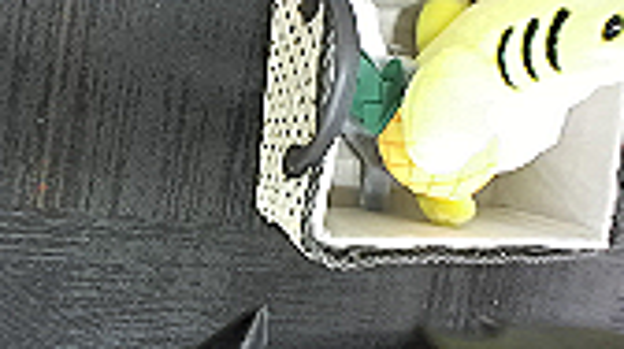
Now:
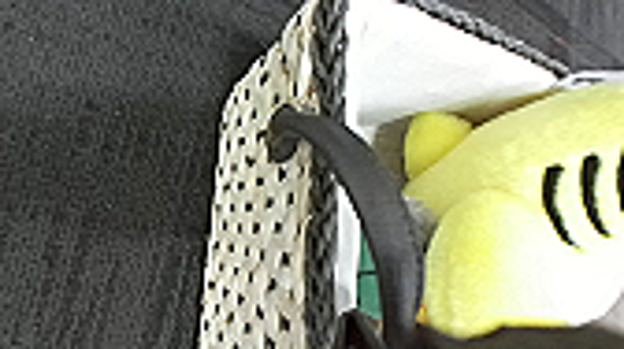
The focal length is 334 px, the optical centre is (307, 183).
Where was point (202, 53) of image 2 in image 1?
out of view
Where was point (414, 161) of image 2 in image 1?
[422, 36]
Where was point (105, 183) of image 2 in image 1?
[196, 52]
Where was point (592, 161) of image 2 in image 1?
[535, 24]
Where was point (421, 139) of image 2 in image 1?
[429, 17]
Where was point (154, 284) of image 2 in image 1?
[228, 125]
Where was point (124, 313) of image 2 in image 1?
[211, 141]
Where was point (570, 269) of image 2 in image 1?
[508, 101]
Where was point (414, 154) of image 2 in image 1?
[423, 29]
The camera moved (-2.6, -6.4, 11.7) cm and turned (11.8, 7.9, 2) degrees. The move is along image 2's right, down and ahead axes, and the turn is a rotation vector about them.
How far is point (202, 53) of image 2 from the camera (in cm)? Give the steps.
In image 1: out of view, so can't triangulate
Estimated depth ≈ 28.8 cm
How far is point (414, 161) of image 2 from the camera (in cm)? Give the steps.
In image 1: (422, 36)
Lens distortion: small
With the camera's turn undone = (422, 36) rotated by (-11.8, -7.9, -2) degrees = (363, 113)
Disparity in x = 363 - 414 = -51 px
Pixels from centre = 363 - 307 = 56 px
Depth = (focal length × move right - pixels from centre × move ahead) / disparity = (334 × (-2.6) - 56 × 11.7) / (-51) = (-868.4 - 655.2) / (-51) = -1523.6 / (-51) = 29.9 cm
